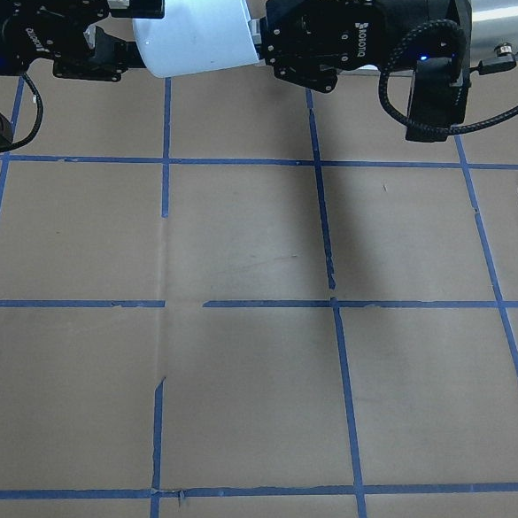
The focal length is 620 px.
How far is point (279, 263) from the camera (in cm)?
88.9
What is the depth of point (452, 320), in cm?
86.1
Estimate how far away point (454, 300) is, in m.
0.87
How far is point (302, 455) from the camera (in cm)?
76.2
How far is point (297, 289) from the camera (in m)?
0.87
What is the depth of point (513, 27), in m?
0.44
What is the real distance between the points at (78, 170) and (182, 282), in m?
0.25
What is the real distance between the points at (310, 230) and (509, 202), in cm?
32.1
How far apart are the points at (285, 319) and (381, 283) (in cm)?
15.1
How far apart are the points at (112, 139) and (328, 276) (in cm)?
40.1
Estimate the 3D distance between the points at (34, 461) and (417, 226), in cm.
62.5
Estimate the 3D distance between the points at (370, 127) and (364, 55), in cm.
54.2
